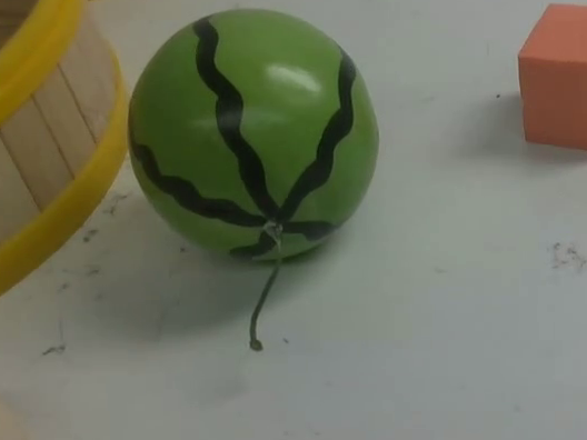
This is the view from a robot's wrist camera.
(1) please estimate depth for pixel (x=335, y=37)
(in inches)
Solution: 17.1
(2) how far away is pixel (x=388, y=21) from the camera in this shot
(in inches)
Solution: 17.0
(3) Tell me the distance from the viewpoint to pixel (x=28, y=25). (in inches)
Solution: 13.7
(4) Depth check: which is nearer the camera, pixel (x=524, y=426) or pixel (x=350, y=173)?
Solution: pixel (x=524, y=426)
